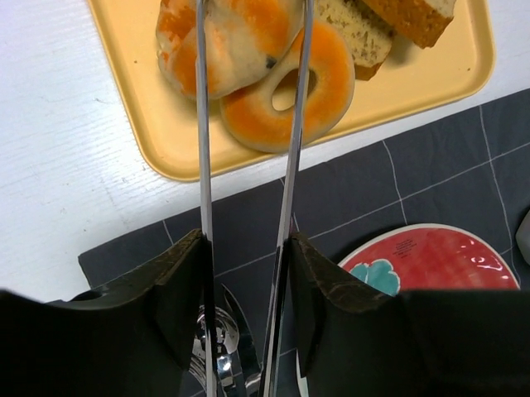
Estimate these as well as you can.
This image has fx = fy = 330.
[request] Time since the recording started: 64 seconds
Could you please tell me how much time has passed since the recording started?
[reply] 64 seconds have passed since the recording started.
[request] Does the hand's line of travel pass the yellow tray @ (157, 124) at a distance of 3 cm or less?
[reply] no
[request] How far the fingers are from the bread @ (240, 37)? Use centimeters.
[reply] 10.8 cm
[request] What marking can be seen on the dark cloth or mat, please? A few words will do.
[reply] Thin, pale crossing lines
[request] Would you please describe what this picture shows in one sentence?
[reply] A gripper's two long metal fingers reach over a yellow tray of bread-like items, with a dark lined mat, a decorated red plate and some metal utensils nearby.
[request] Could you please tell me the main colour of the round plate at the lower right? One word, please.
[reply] Red
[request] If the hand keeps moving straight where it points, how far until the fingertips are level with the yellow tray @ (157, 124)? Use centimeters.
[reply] 11.9 cm
